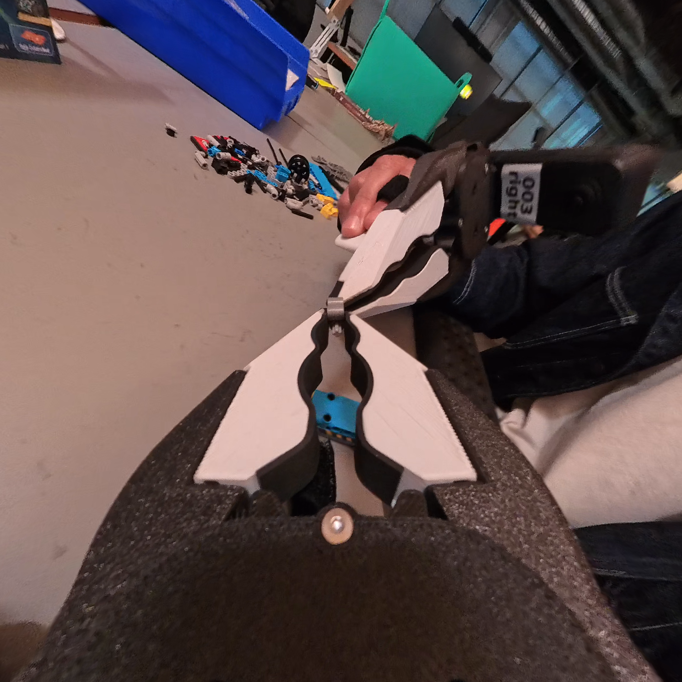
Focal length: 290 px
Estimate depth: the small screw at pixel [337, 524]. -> ~5.3 centimetres.
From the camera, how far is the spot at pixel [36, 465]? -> ~11.5 centimetres.
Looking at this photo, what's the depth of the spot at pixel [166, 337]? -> ~17.4 centimetres.
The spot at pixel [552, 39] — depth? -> ~436.4 centimetres.
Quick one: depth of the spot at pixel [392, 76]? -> ~109.6 centimetres.
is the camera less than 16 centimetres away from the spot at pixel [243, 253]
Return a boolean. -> False
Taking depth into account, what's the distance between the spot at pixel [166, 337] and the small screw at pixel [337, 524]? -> ~16.5 centimetres.
